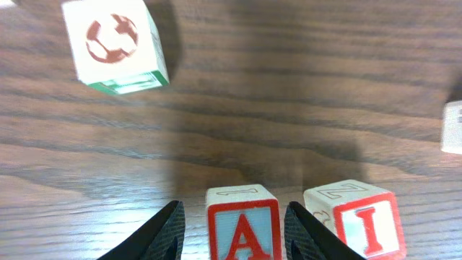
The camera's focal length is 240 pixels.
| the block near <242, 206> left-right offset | 0.005 m to the right |
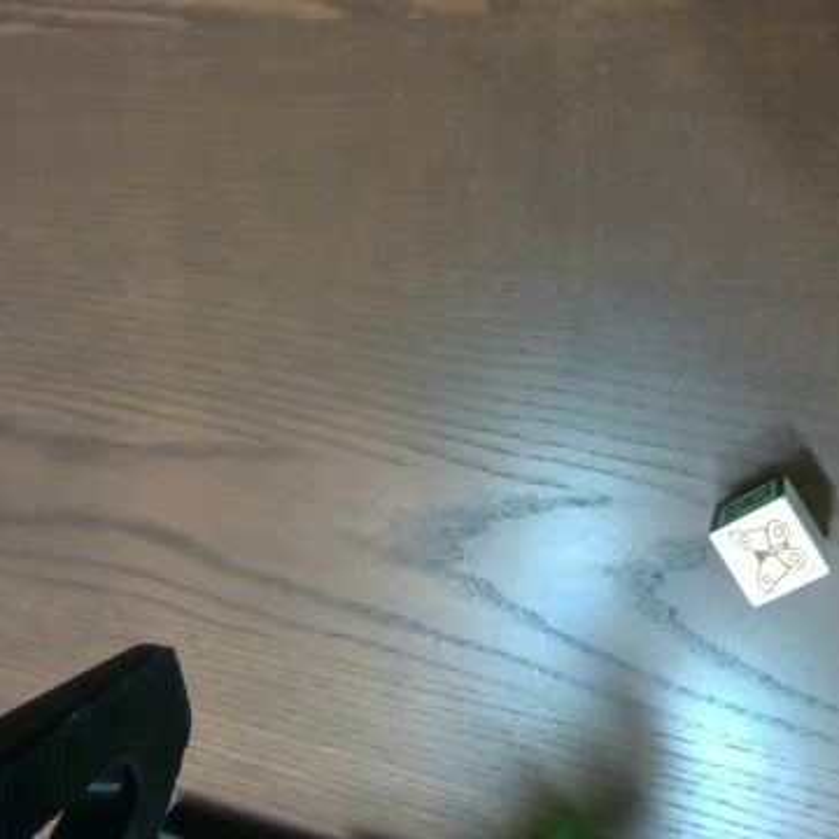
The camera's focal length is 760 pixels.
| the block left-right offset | 0.082 m to the right |
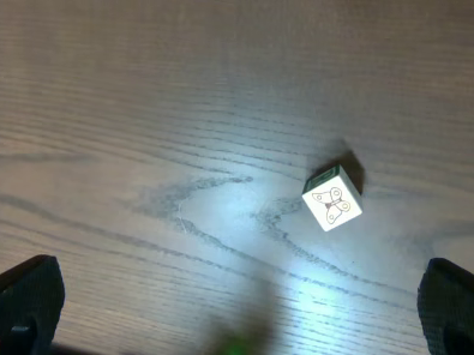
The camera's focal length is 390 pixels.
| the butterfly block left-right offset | 0.064 m to the right |
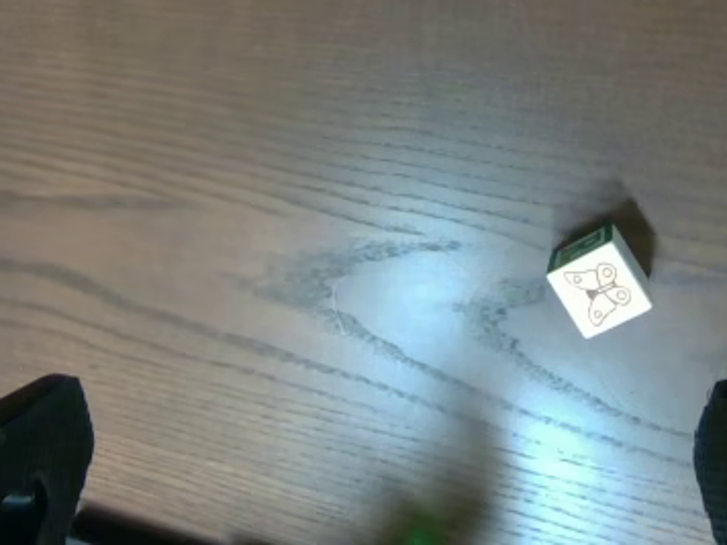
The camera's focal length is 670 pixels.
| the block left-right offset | 0.082 m to the right |
